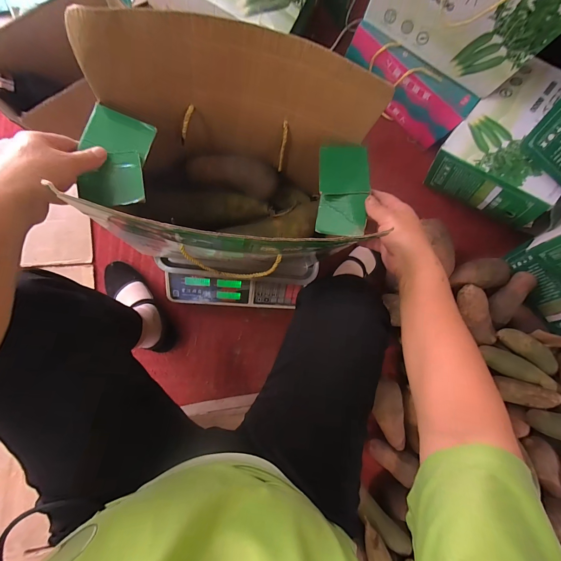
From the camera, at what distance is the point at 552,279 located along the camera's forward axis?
70.3 centimetres

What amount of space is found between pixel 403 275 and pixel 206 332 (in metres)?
0.514

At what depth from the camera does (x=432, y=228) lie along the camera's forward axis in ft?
2.368

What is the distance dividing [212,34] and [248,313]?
553 mm

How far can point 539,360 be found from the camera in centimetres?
72.5

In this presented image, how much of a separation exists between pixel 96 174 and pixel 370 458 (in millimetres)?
800

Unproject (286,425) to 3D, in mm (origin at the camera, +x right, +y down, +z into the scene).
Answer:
(8, 193, 377)

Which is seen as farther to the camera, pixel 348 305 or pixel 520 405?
pixel 520 405

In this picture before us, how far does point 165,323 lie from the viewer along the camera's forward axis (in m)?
0.625

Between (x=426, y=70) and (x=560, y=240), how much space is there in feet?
1.589

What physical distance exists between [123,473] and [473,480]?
46.0 centimetres

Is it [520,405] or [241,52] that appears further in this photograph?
[520,405]

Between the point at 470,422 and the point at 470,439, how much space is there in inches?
0.53

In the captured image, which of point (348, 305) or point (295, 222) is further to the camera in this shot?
point (295, 222)

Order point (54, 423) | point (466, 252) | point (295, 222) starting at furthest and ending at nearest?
point (466, 252), point (295, 222), point (54, 423)

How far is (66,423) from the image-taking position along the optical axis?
0.383 meters

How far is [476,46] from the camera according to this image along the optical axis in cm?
60.4

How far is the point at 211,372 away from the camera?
703mm

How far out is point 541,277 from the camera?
726 mm

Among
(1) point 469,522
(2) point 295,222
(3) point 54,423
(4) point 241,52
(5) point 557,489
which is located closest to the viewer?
(1) point 469,522

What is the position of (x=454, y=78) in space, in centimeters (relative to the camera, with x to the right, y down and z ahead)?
(41.3, -48.0, 67.5)

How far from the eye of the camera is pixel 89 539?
0.666 ft

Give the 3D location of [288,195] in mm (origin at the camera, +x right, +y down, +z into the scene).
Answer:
(15, -160, 534)
